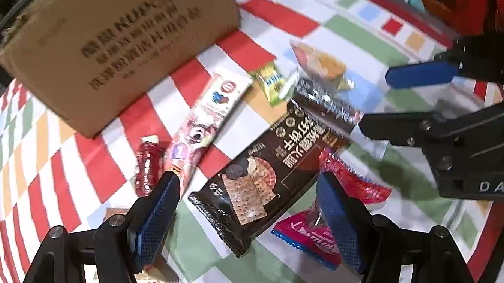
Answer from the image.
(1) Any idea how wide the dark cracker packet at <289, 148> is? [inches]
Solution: Around 2.2 inches.
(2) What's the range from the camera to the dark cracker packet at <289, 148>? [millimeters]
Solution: Around 170 millimeters.
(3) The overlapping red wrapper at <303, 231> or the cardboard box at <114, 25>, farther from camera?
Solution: The cardboard box.
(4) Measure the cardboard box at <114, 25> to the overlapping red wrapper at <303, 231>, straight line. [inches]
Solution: Around 8.6 inches.
